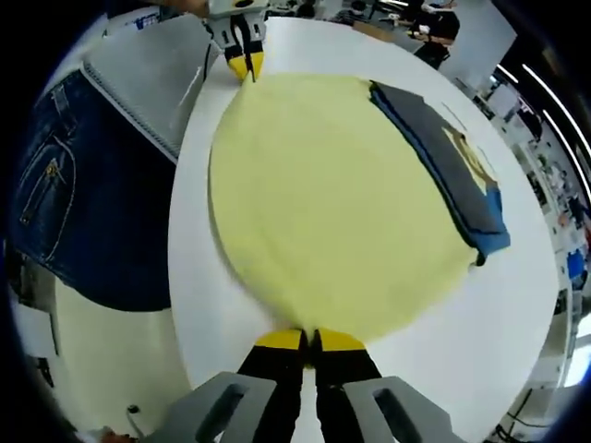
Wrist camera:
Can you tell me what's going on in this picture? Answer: Yellow-tipped robot grippers are at opposite edges of a pale yellow cloth on a white table, with a dark folded cloth beside it and a busy workspace in the background.
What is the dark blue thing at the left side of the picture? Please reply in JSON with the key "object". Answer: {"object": "denim jeans"}
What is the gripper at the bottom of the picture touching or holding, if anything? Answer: The edge of a pale yellow cloth
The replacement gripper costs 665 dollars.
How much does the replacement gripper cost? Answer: The replacement gripper costs 665 dollars.
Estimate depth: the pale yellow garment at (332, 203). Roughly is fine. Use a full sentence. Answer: The scene depth at the pale yellow garment at (332, 203) is 15 centimeters.
